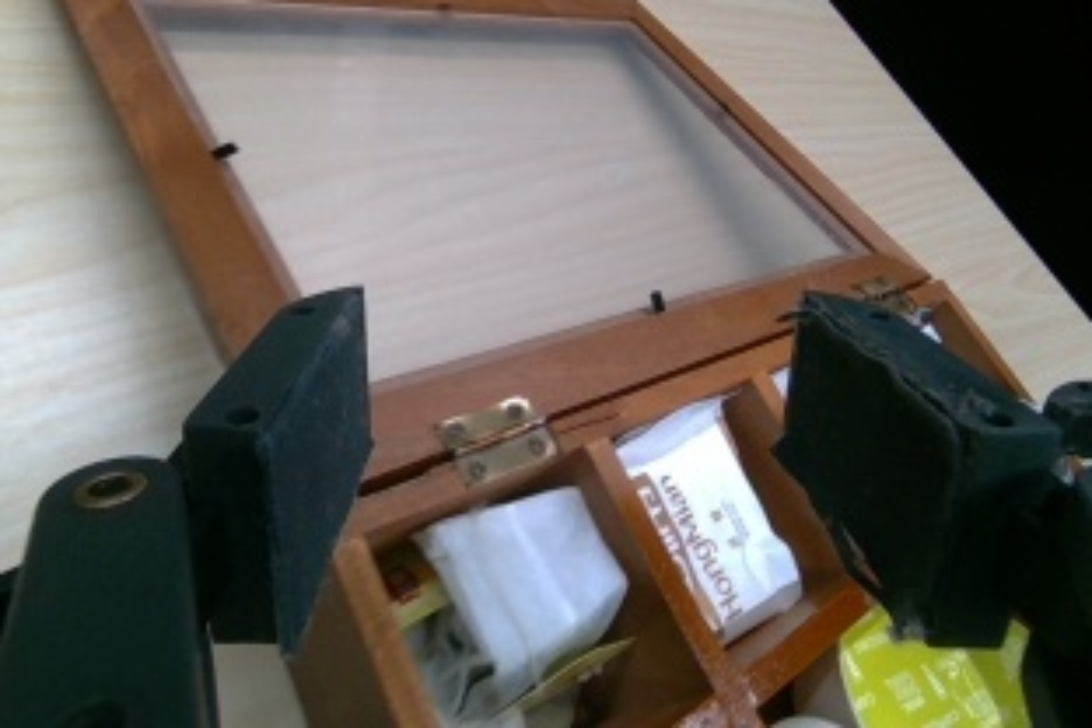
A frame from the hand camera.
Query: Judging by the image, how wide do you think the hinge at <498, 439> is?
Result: 0.5 inches
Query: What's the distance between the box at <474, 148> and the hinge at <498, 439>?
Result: 6.0 inches
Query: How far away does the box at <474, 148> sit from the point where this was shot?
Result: 11.3 inches
